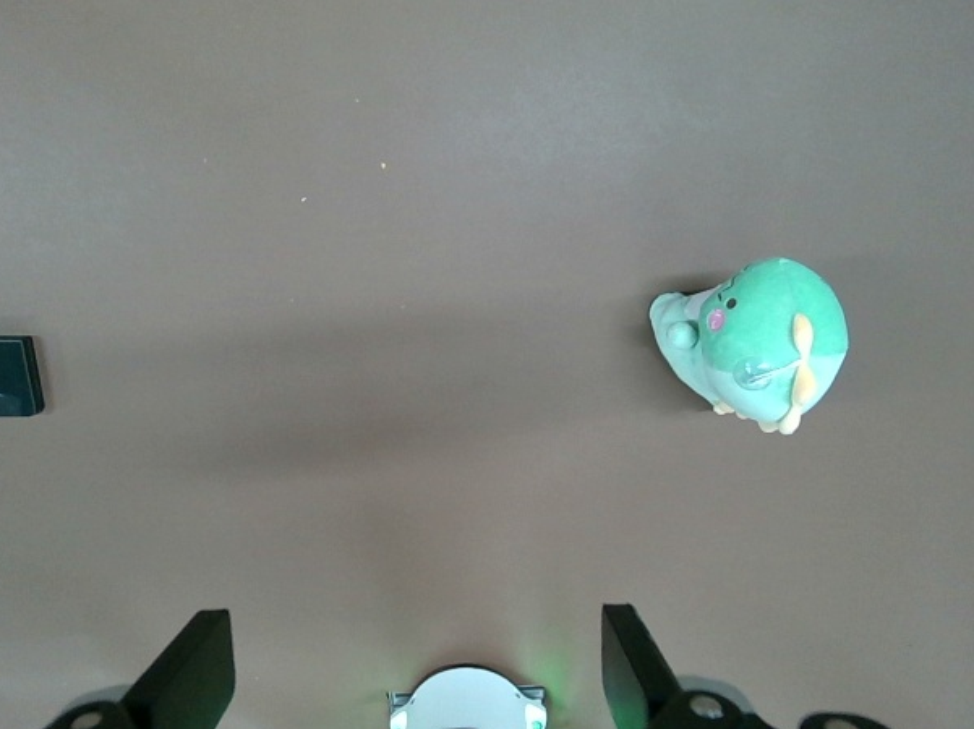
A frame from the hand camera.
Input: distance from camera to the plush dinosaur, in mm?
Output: 453 mm
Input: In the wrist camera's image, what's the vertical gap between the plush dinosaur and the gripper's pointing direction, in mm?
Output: 58 mm up
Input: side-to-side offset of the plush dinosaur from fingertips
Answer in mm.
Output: 227 mm to the right
